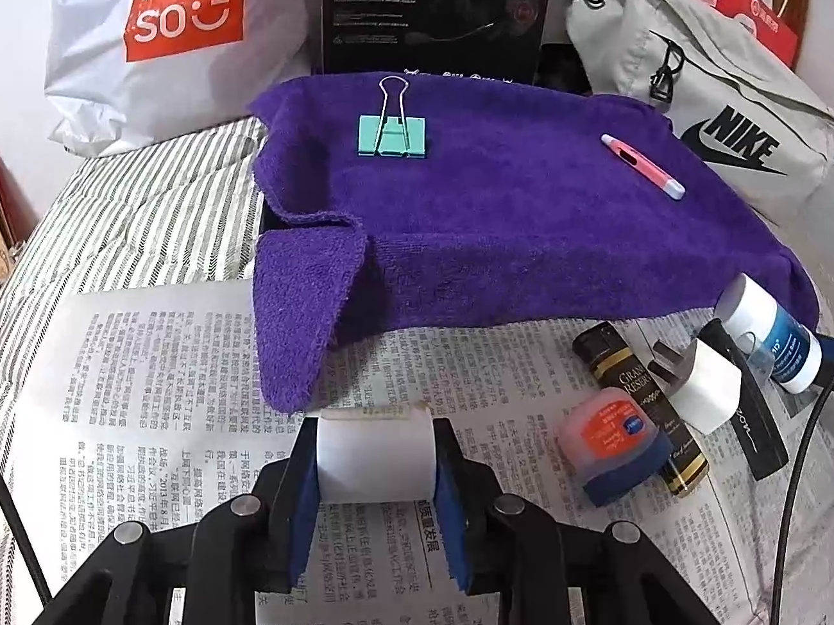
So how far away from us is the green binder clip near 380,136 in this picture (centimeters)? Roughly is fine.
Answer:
Roughly 22 centimeters.
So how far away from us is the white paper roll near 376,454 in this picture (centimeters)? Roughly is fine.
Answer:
Roughly 9 centimeters.
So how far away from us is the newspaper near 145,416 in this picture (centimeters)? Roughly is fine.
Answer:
Roughly 12 centimeters.
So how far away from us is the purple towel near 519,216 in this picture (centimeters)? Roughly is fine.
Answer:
Roughly 19 centimeters.
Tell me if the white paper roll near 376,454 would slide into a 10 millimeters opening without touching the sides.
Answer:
No.
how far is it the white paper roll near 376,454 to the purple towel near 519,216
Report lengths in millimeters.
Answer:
Roughly 156 millimeters.
